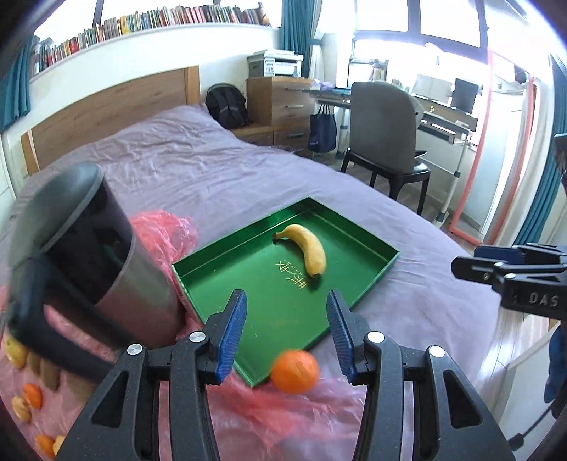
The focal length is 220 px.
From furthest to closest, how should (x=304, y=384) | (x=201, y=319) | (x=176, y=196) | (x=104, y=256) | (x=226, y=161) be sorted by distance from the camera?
(x=226, y=161), (x=176, y=196), (x=201, y=319), (x=304, y=384), (x=104, y=256)

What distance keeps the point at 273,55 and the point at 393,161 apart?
1315mm

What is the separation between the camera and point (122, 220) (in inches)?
6.37

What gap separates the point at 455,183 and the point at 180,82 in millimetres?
2116

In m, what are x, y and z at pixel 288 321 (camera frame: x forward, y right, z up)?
(0.275, 0.006, -0.109)

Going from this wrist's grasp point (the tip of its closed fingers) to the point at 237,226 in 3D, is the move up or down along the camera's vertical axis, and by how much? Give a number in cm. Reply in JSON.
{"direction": "up", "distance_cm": 6.0}

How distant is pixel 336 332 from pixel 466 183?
5.427 feet

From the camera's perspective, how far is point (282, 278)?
1.089 feet

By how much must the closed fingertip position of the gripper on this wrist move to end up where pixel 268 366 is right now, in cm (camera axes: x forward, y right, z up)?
(9.6, -1.8, -11.7)

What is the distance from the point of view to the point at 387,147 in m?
0.938

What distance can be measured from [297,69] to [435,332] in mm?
2071

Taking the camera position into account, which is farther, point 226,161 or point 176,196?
point 226,161

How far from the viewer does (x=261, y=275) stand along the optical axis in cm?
33.5

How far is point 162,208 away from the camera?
0.468 metres

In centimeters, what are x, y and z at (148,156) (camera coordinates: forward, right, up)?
(77.4, -59.9, 36.5)

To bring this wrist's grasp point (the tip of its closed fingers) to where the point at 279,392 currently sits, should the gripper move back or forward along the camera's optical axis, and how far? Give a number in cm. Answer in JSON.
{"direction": "forward", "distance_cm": 5.5}

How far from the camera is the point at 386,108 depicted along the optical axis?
816mm

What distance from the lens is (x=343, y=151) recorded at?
185.1 centimetres

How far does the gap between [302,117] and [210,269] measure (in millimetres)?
1785

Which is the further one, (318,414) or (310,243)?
(310,243)

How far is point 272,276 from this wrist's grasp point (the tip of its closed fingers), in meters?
0.206

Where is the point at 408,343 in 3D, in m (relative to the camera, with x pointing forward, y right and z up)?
(0.231, 0.164, -0.139)

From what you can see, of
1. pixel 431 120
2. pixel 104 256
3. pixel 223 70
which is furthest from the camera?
pixel 223 70

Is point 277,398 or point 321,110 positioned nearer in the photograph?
point 277,398

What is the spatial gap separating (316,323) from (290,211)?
0.777 feet

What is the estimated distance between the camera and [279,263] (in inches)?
14.01

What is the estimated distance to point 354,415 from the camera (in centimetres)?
16.4
